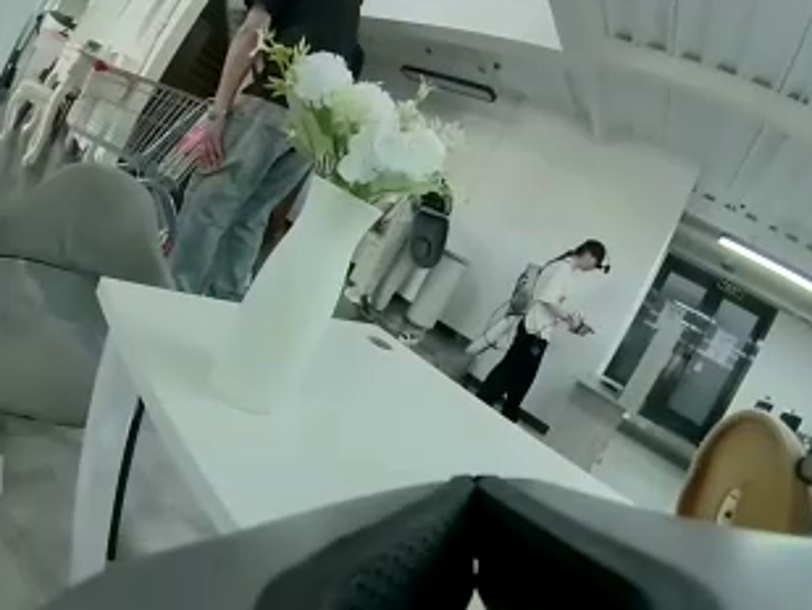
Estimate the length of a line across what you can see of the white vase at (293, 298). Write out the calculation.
Actual size ≈ 7.8 cm
Endpoints: (256, 280), (329, 317)
Size in pixels = √((329 − 256)² + (317 − 280)²) = 82 px
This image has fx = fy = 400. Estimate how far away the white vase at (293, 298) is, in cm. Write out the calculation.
Distance = focal length × actual size ÷ size in pixels = 400 × 7.8 ÷ 82 = 38.0 cm
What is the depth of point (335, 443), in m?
0.383
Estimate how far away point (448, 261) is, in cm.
350.5
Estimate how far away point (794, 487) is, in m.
0.234
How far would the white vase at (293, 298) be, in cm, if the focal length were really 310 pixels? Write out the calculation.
Distance = focal length × actual size ÷ size in pixels = 310 × 7.8 ÷ 82 = 29.5 cm
